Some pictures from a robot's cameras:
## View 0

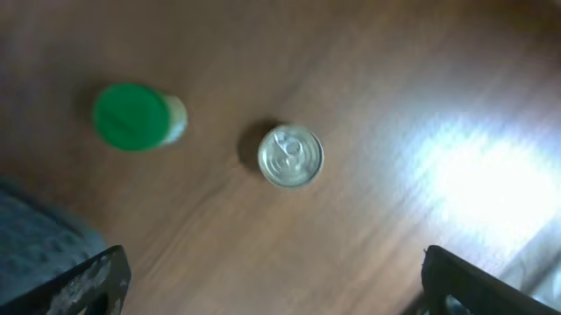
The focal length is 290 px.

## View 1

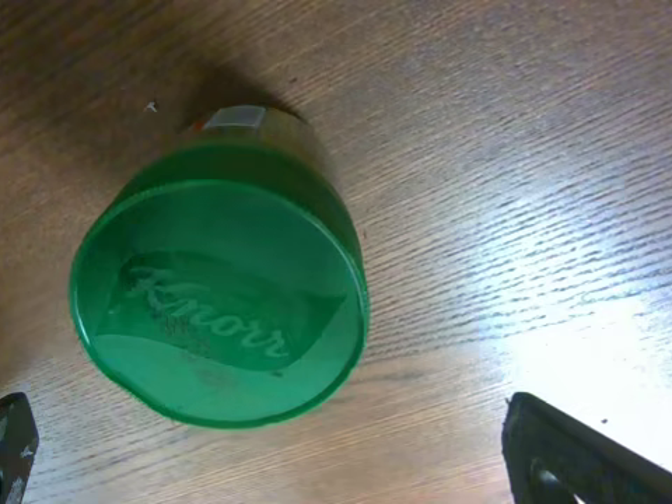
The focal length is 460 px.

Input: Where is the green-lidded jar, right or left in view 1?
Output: left
